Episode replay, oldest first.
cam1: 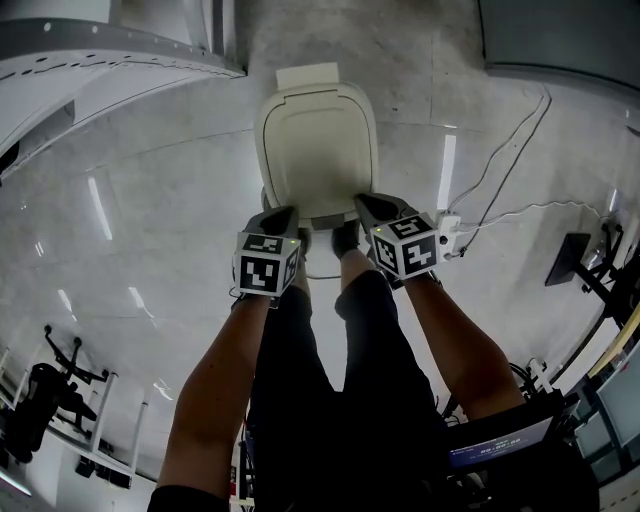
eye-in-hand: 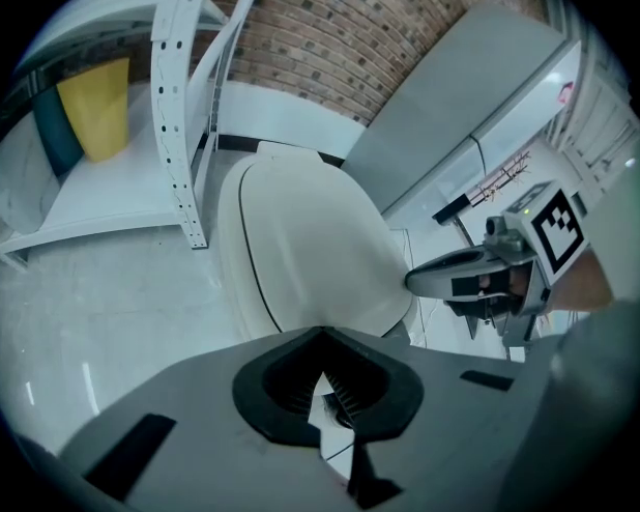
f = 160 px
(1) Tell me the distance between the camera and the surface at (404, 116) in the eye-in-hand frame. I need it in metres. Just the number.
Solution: 0.576
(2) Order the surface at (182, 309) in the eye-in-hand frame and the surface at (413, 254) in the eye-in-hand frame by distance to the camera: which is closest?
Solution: surface at (182, 309) in the eye-in-hand frame
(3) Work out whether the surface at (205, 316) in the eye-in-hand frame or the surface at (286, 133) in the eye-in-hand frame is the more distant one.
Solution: surface at (286, 133) in the eye-in-hand frame
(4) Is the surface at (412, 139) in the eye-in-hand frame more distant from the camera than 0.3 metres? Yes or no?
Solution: Yes
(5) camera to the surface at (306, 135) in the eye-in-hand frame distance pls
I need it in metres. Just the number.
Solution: 0.775
